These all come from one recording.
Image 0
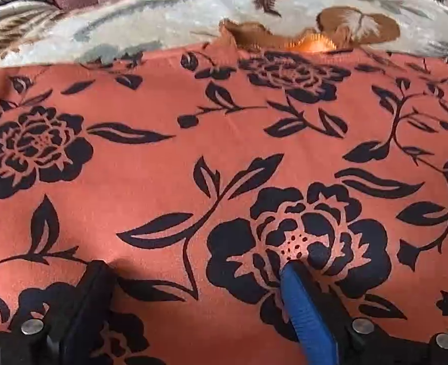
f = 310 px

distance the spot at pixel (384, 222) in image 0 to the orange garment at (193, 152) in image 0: 9.5cm
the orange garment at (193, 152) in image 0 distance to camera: 14.9cm
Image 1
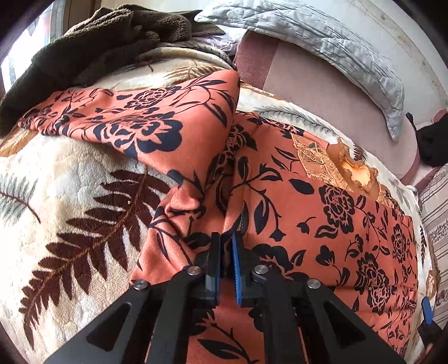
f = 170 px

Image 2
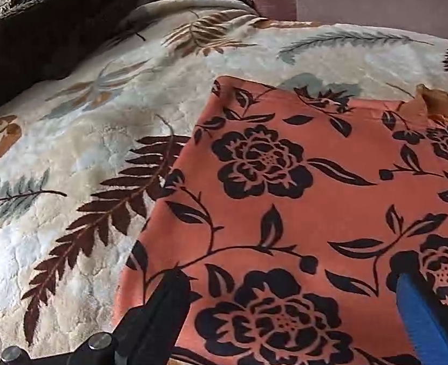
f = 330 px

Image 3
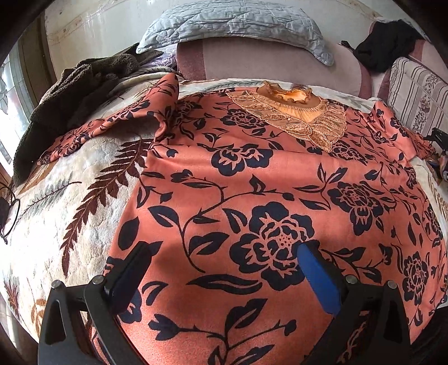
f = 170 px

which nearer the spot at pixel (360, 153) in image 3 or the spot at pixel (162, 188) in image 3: the spot at pixel (162, 188) in image 3
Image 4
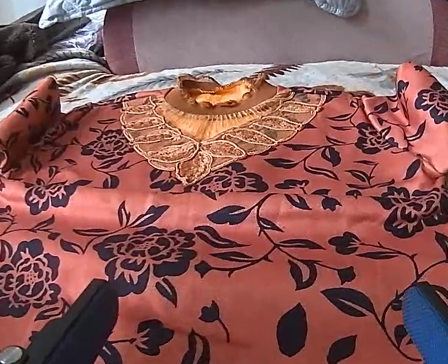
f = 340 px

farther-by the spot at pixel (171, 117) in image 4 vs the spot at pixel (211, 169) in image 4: 10.6cm
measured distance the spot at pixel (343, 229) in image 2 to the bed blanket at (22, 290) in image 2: 23.5cm
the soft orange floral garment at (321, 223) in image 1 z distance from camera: 15.3cm
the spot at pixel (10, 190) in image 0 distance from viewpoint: 13.0cm
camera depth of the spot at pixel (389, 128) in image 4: 34.5cm
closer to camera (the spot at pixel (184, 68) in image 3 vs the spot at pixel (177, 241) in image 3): the spot at pixel (177, 241) in image 3
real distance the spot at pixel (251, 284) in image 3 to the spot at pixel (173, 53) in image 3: 72.1cm
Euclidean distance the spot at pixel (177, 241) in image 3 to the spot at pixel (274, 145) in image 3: 16.8cm
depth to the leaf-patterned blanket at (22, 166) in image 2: 31.7cm
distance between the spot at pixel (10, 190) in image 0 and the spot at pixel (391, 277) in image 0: 18.1cm
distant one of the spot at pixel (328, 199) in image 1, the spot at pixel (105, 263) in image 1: the spot at pixel (328, 199) in image 1
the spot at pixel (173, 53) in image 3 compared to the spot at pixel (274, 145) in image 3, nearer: the spot at pixel (274, 145) in image 3
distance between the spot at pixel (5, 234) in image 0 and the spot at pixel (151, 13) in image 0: 33.0cm
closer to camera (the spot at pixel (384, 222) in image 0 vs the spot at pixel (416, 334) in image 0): the spot at pixel (416, 334) in image 0
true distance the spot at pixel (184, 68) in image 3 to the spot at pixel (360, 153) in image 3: 56.8cm
